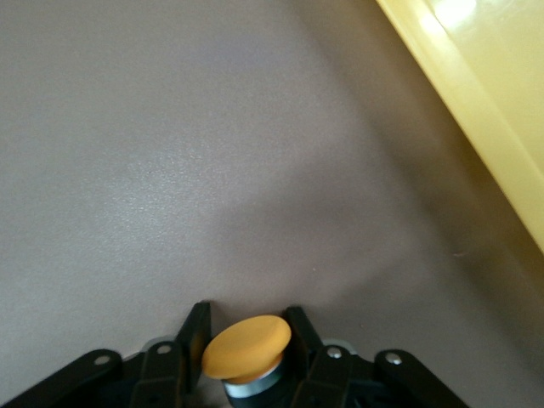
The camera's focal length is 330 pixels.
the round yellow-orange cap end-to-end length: 3.7cm
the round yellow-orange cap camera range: 12.7cm
